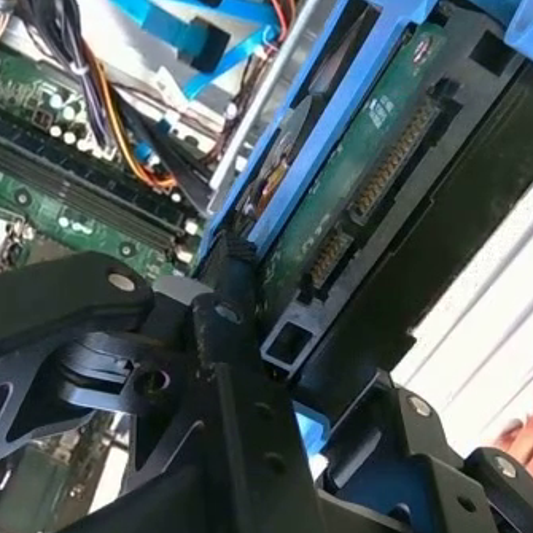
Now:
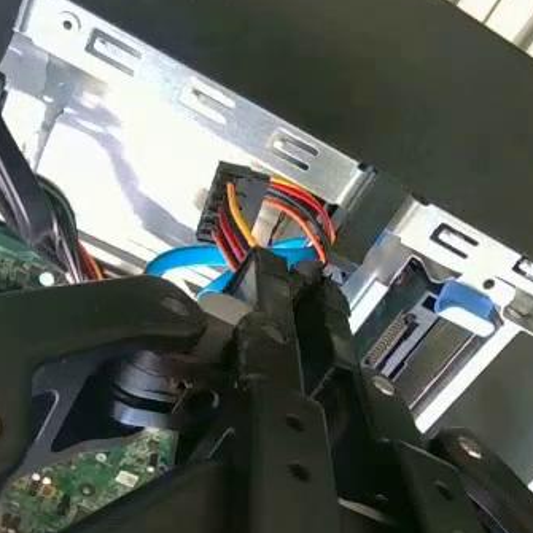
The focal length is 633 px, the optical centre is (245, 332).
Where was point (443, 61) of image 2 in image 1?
out of view
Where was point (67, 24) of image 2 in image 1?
out of view
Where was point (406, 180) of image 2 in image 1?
out of view
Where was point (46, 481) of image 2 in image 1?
hidden
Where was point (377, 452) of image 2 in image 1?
on the gripper
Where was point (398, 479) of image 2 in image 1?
on the gripper
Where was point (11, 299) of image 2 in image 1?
on the gripper
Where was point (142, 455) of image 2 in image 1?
hidden
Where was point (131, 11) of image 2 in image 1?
out of view
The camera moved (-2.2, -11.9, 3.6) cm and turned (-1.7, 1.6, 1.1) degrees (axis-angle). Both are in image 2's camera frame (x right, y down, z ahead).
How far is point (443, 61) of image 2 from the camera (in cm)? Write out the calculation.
Same point in image 1: out of view, so can't triangulate
Estimated depth ≈ 13.1 cm
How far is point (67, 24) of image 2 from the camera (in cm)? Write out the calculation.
Same point in image 1: out of view, so can't triangulate
Estimated depth ≈ 13.1 cm
